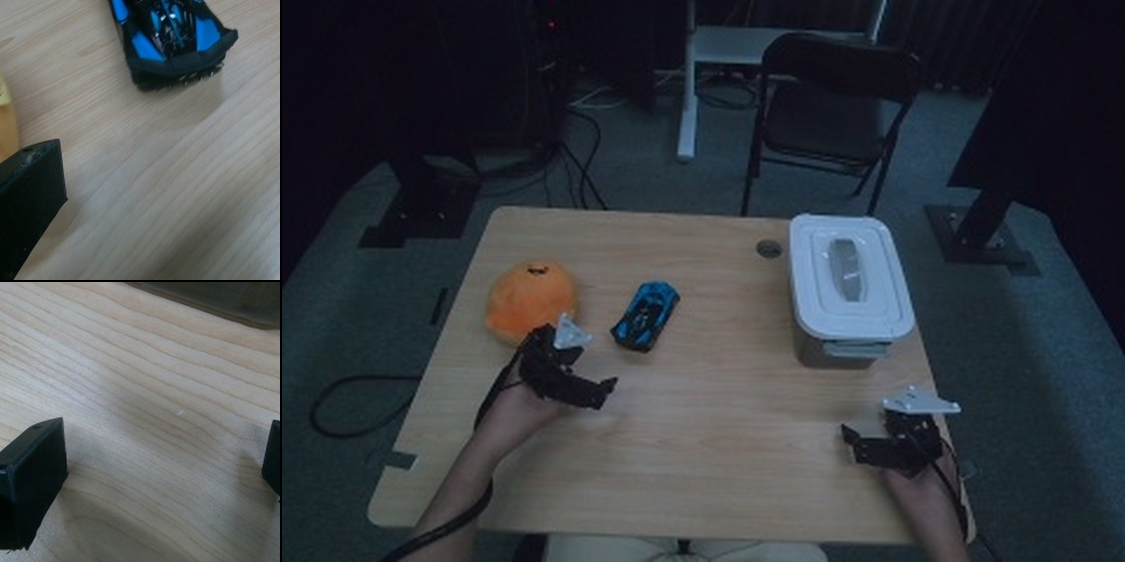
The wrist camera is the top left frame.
From the viewpoint of this photo, the blue toy car seen at (170, 40) is 15.4 centimetres away.
The distance from the camera to point (91, 223) is 14.6 centimetres.
Straight-line distance, point (154, 118) to the blue toy car seen at (170, 40): 5.0 centimetres.
The segment joining point (194, 180) and point (91, 223) has a length of 6.3 centimetres.
The estimated depth of point (20, 19) from the camera is 22.8 centimetres.
